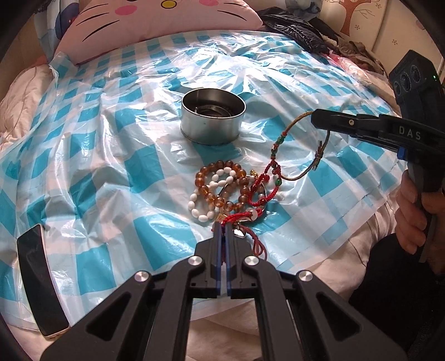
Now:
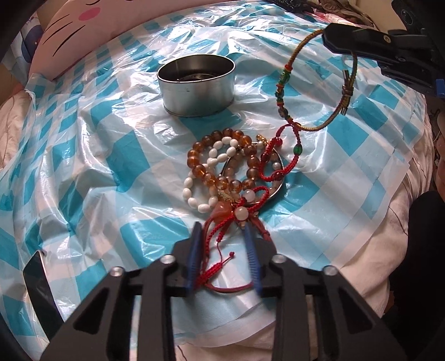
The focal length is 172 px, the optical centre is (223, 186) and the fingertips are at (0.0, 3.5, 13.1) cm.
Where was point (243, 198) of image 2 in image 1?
[233, 216]
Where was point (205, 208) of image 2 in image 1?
[204, 218]
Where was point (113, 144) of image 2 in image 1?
[134, 151]
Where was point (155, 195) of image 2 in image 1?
[165, 201]
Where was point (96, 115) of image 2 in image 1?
[120, 119]
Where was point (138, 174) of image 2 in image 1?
[153, 181]
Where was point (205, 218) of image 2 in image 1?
[202, 225]
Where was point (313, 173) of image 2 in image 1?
[288, 205]
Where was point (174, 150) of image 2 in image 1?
[185, 169]
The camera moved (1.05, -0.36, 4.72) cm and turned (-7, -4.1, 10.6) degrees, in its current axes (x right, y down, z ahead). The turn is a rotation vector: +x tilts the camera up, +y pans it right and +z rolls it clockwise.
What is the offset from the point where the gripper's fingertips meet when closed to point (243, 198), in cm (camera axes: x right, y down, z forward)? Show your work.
In image 1: (233, 216)
Lens distortion: small
Corrected for the turn = (233, 216) rotated by (7, 4.1, -10.6) degrees = (249, 191)
Shift in y = 191 - 198 = -7 px, too small to triangulate
Estimated depth ~ 13.2 cm
Right of the camera = (x - centre x) * depth / focal length = (243 - 223) * 13.2 / 172 = 1.5 cm
Down from the camera = (y - centre y) * depth / focal length = (198 - 186) * 13.2 / 172 = 0.9 cm
From the fingertips = (right, down, depth) - fingertips = (1.5, 0.9, 13.2) - (0.0, 3.5, 13.1) = (1.5, -2.6, 0.1) cm
Between the fingers? no
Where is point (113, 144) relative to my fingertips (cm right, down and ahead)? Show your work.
In image 1: (134, 151)
Lens distortion: too large to triangulate
Estimated depth ~ 16.5 cm
Right of the camera ~ -12.8 cm
Down from the camera ~ -4.9 cm
From the fingertips = (right, down, depth) - fingertips = (-12.8, -4.9, 16.5) - (0.0, 3.5, 13.1) = (-12.8, -8.4, 3.4) cm
Between the fingers? no
